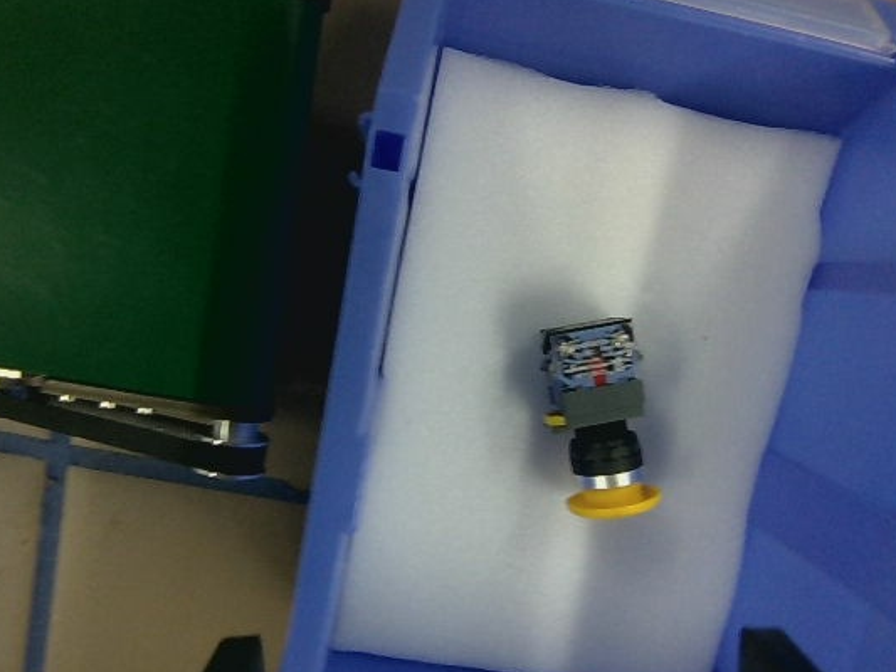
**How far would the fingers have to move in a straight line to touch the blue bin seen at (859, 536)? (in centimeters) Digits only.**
18.1

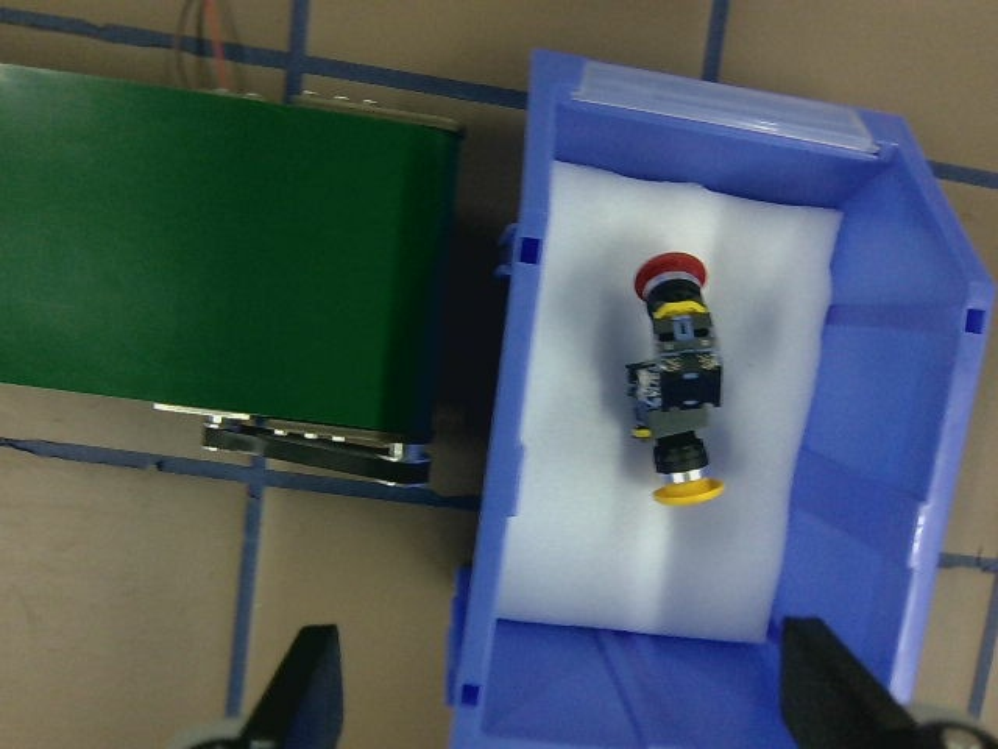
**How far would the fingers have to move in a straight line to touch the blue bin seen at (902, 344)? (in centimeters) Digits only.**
26.9

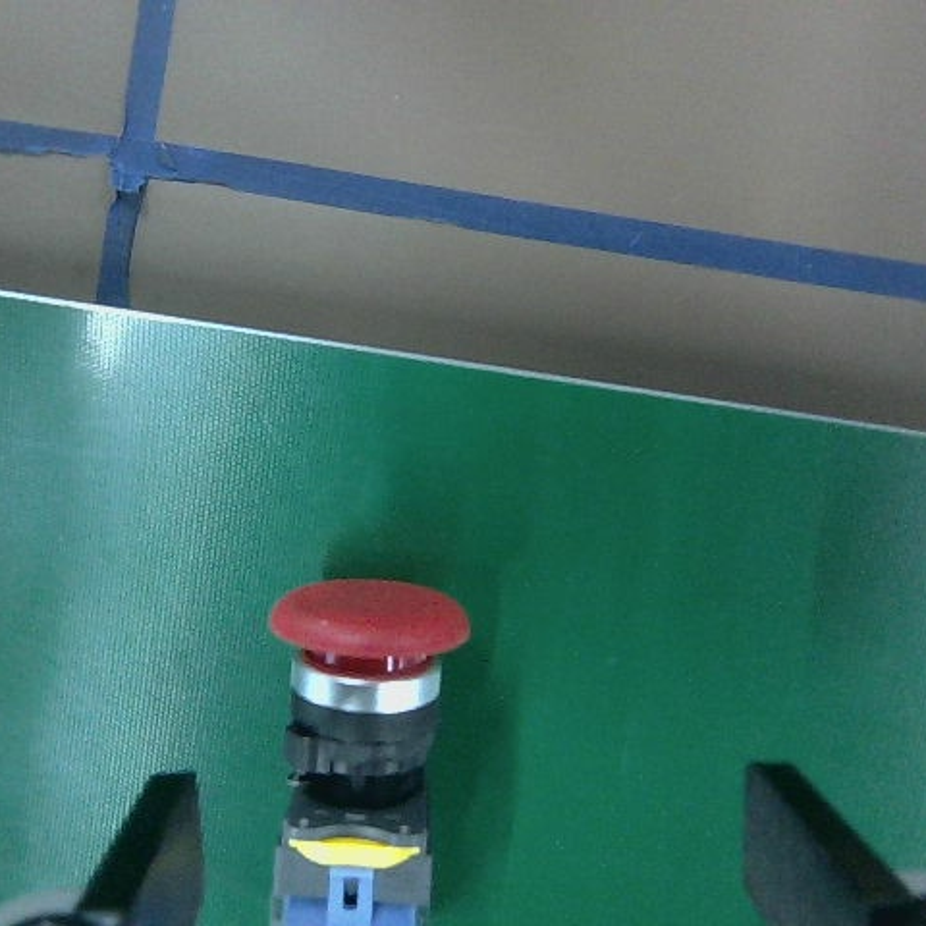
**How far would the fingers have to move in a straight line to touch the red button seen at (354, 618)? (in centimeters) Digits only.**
3.8

